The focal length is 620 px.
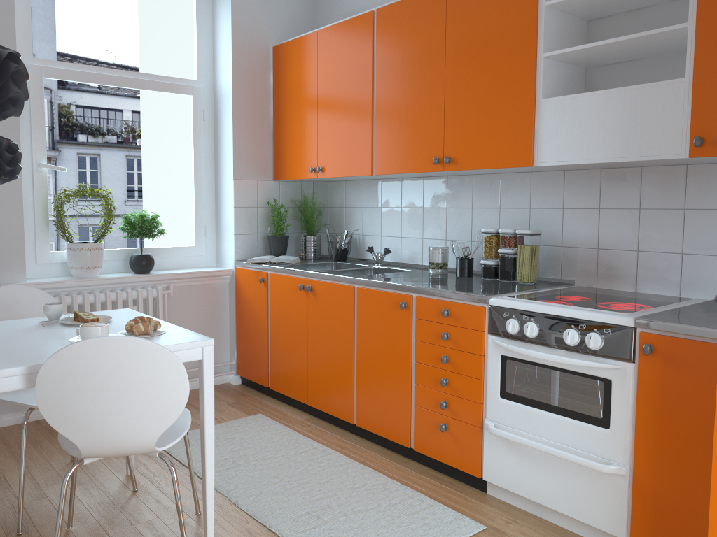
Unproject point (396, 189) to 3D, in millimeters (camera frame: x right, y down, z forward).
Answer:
(359, -459, 3924)

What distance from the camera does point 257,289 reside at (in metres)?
4.02

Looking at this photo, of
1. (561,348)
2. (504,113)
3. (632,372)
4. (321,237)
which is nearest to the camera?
(632,372)

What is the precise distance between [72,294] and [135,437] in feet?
6.35

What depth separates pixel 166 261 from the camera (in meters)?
4.21

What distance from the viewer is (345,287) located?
3.31 meters

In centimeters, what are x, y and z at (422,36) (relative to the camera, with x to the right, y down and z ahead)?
(43, -117, 320)

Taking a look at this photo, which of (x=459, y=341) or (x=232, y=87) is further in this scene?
(x=232, y=87)

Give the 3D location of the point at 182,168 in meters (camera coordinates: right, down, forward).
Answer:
(-1.07, -0.63, 4.22)

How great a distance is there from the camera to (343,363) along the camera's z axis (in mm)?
3359

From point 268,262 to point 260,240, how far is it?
389 millimetres

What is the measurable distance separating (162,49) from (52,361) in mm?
2922

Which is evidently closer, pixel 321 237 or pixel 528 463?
pixel 528 463

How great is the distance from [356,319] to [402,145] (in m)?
0.97

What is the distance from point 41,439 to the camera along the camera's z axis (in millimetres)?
3285

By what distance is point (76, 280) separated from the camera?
3.61 metres

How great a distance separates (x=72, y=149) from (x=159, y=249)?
2.71 feet

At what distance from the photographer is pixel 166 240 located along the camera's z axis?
4.19 metres

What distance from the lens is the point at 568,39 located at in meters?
2.79

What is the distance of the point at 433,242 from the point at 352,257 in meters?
0.77

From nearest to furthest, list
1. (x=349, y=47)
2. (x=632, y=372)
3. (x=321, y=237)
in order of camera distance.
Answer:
(x=632, y=372) < (x=349, y=47) < (x=321, y=237)

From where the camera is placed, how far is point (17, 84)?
2060mm
